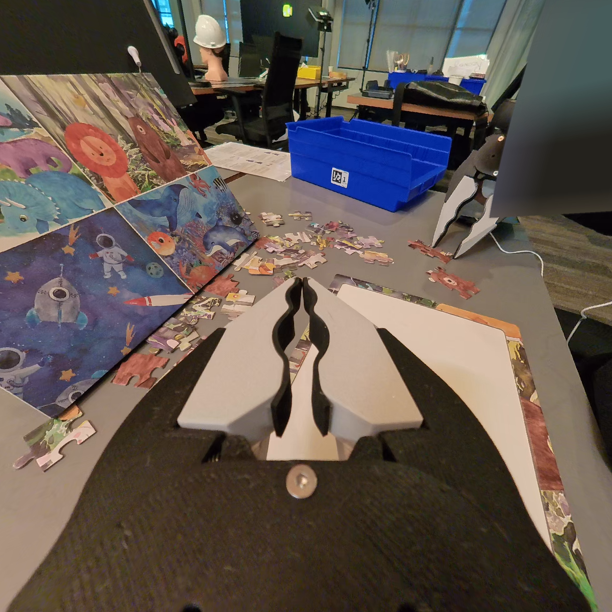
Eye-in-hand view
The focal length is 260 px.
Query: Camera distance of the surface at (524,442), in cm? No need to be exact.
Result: Around 20 cm.
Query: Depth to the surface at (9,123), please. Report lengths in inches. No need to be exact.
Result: I'd say 8 in.
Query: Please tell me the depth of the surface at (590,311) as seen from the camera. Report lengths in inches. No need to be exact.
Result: Its depth is about 58 in.
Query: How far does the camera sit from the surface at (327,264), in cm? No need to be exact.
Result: That's 36 cm.
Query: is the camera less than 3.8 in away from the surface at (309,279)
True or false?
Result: False.
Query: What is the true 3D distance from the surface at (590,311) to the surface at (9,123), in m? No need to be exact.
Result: Approximately 2.26 m.
